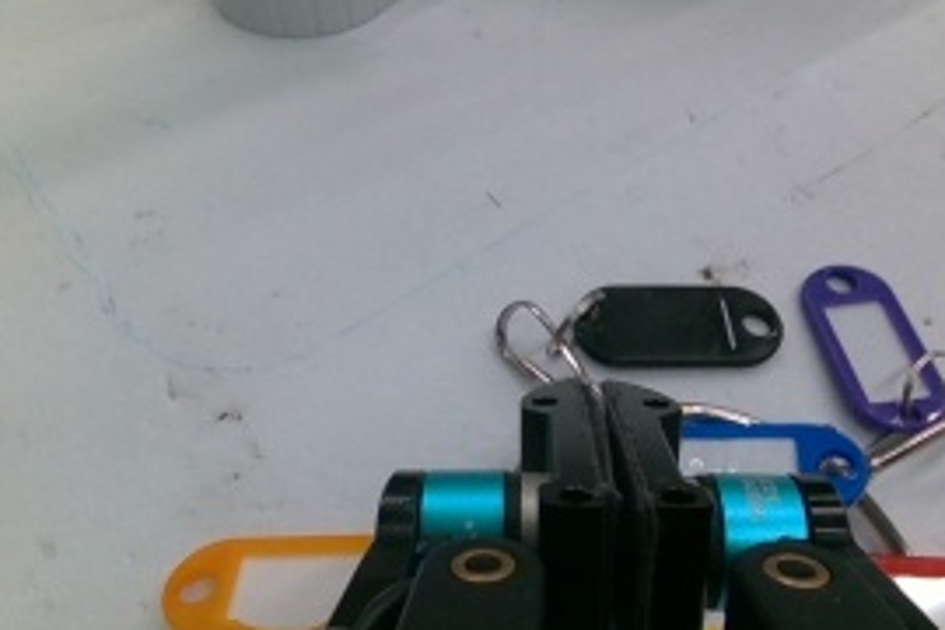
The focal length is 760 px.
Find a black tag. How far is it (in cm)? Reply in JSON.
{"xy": [649, 327], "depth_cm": 17.3}
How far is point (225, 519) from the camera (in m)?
0.15
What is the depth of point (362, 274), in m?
0.18
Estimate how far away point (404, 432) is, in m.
0.16
